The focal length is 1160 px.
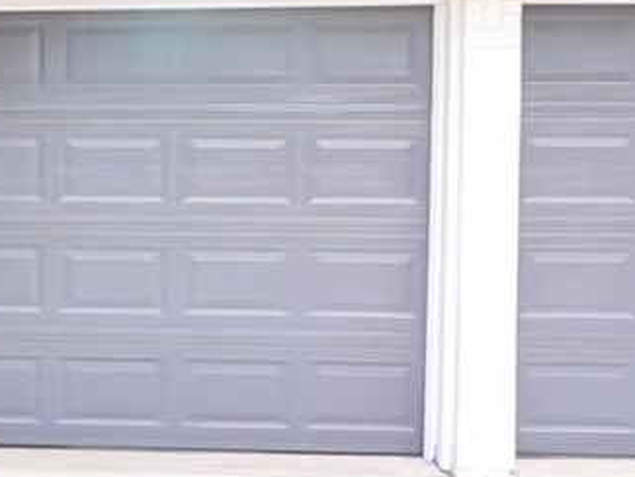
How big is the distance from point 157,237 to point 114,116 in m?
0.58

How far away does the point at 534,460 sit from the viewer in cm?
519

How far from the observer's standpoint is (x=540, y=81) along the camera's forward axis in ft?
16.7

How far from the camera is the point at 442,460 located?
5094mm

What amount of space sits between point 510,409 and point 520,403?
0.66ft

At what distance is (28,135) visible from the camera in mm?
5250

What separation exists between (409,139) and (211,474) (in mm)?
1693

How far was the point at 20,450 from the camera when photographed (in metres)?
5.33

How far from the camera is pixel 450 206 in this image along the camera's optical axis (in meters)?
5.00

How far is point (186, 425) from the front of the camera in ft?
17.5

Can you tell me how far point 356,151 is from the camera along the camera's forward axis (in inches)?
203

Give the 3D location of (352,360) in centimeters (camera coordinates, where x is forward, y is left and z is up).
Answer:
(524, -16, -55)

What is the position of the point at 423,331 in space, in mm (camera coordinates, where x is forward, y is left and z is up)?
(5201, -474, -417)

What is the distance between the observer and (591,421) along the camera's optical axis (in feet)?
17.1

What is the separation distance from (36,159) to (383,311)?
1.72 meters

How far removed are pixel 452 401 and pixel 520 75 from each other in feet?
4.73

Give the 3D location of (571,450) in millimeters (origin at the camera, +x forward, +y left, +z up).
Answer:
(5233, -1147, -957)

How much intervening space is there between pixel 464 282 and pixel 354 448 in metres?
0.96
